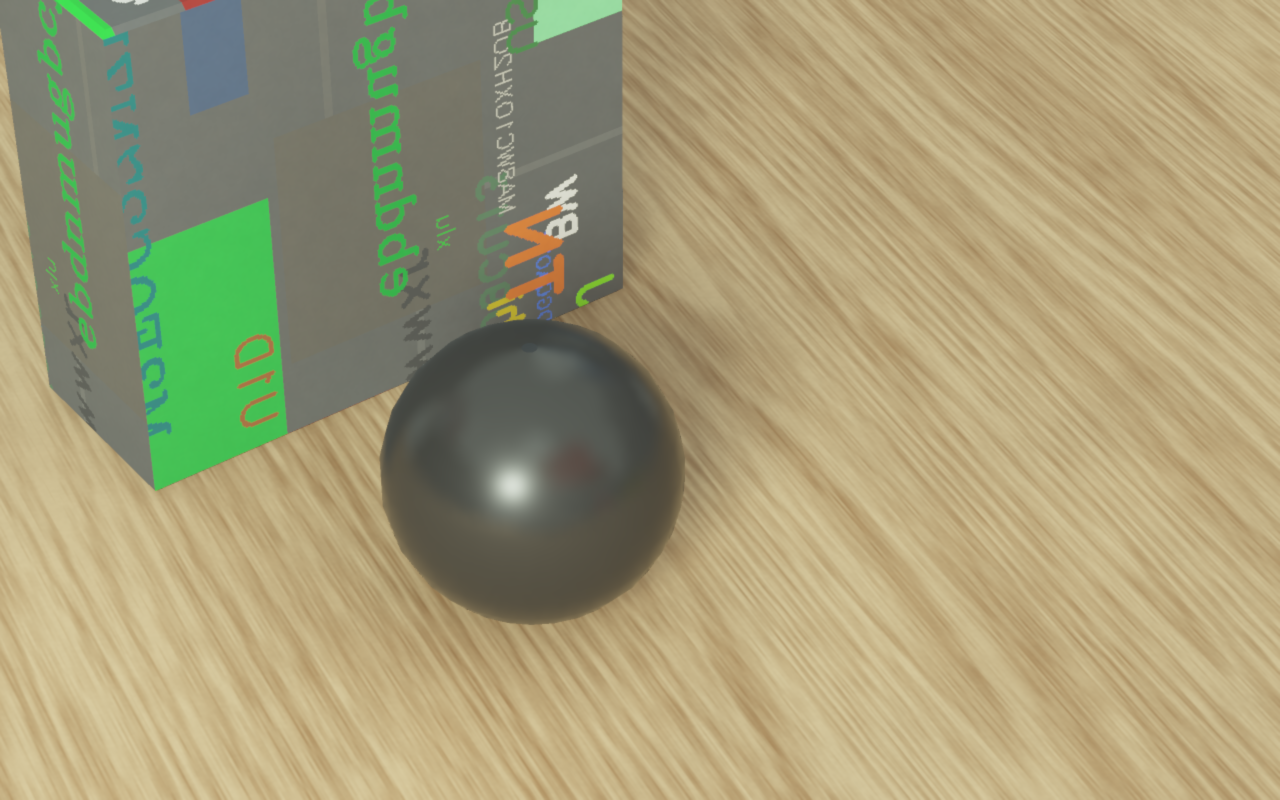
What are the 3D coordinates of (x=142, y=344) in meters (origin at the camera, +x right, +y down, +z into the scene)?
(-0.067, -0.007, 0.434)

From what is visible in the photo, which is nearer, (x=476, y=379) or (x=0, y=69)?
(x=476, y=379)

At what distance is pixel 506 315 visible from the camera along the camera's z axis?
1.558ft

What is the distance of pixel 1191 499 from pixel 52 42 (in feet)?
0.547

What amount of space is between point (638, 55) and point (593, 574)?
157 millimetres

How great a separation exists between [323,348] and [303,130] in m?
0.037

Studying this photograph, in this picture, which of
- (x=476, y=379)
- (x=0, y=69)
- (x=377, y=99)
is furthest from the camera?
(x=0, y=69)

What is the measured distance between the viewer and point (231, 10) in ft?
1.362

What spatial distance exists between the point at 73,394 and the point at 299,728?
7.5 centimetres

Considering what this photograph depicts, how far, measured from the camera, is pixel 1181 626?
1.402 ft

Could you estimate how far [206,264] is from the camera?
1.423ft

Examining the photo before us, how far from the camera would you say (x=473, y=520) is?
15.89 inches

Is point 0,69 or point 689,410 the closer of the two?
point 689,410

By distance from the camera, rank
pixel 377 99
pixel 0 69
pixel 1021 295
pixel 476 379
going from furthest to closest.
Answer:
pixel 0 69 → pixel 1021 295 → pixel 377 99 → pixel 476 379

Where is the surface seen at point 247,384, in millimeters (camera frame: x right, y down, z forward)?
(-55, -2, 449)

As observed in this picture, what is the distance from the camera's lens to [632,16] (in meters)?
0.553

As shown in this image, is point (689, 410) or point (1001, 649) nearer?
point (1001, 649)

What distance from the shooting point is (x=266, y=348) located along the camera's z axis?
448 mm

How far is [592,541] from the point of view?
1.330 ft

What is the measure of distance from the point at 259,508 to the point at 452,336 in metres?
0.042

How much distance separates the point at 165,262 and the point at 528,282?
0.065 m

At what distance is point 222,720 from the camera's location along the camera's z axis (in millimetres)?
413

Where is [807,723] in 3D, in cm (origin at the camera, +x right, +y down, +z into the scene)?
(2.1, 4.1, 41.2)
